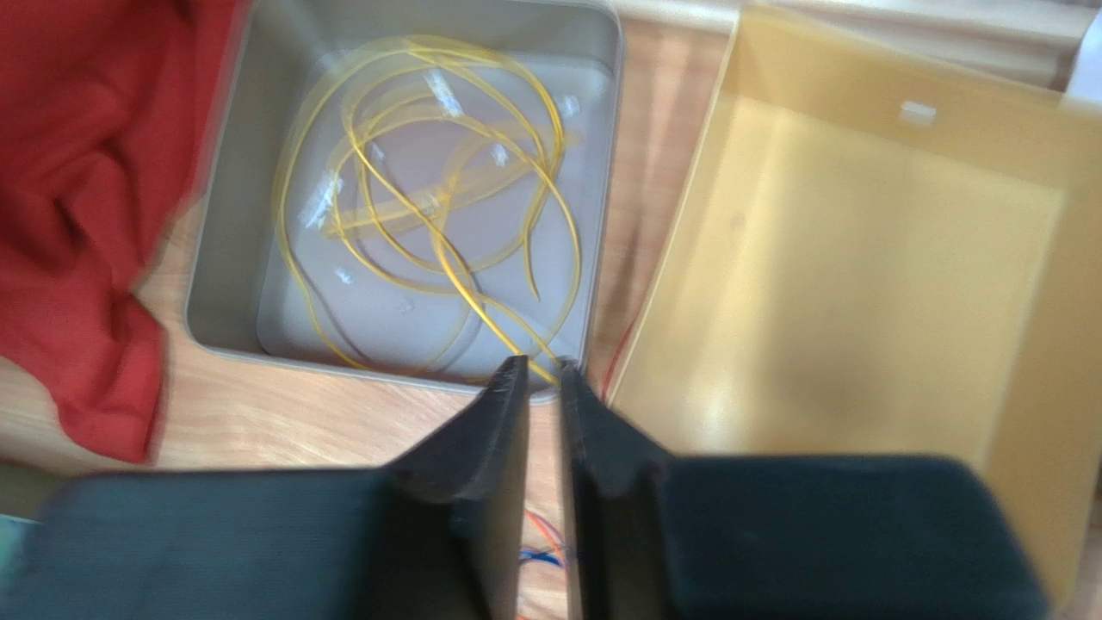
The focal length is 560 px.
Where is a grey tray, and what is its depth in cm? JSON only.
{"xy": [245, 194], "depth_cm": 28.1}
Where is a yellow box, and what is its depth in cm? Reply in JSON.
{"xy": [880, 284], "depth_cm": 27.7}
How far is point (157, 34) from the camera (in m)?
0.265
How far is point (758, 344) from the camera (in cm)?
27.8
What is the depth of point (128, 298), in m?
0.305
